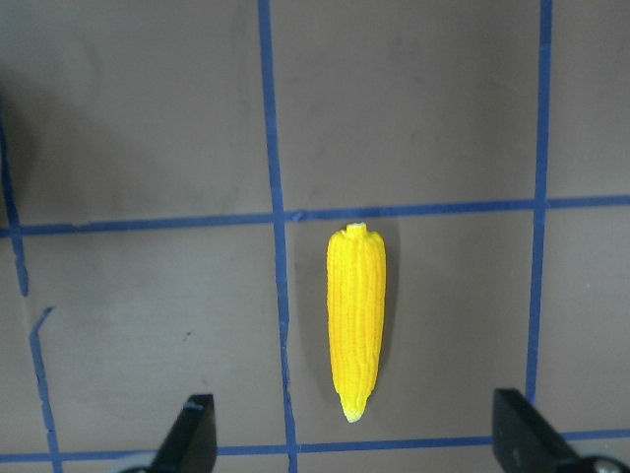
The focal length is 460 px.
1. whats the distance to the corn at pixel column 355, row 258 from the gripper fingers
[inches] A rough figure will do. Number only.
9
